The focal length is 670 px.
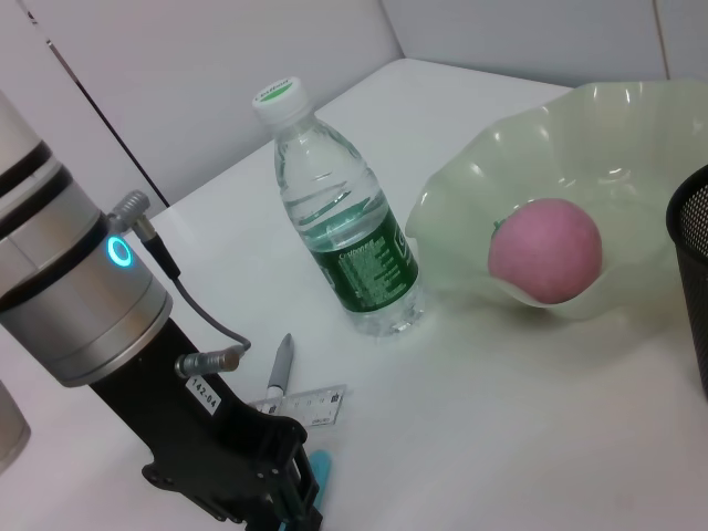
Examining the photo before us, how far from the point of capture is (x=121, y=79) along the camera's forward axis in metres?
0.77

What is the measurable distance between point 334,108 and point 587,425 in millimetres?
582

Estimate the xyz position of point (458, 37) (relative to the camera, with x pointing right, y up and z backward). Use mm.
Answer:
(107, 252, -738)

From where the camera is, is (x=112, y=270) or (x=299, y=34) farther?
(x=299, y=34)

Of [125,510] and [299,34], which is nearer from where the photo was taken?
[125,510]

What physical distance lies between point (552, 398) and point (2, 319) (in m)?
0.27

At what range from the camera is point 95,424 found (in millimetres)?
524

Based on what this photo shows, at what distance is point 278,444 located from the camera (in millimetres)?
311

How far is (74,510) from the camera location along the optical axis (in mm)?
456

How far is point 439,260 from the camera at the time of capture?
16.86 inches

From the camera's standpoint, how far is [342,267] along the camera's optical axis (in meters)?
0.42

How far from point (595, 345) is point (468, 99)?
1.260 ft

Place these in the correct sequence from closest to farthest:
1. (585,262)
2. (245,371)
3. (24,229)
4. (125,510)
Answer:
(24,229) < (585,262) < (125,510) < (245,371)

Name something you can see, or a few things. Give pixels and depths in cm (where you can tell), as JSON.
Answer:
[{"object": "black mesh pen holder", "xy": [690, 254]}, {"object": "pink peach", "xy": [545, 250], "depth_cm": 37.7}, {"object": "grey pen", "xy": [280, 366], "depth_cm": 46.4}, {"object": "clear ruler", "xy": [310, 405]}, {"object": "bottle", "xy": [343, 239], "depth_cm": 40.7}, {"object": "green fruit plate", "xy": [621, 144], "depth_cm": 46.5}]

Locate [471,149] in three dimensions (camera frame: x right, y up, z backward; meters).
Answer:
(0.081, 0.086, -0.493)

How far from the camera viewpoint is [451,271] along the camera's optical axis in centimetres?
42.2

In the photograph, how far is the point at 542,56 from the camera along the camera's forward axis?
640 mm

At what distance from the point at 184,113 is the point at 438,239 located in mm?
478
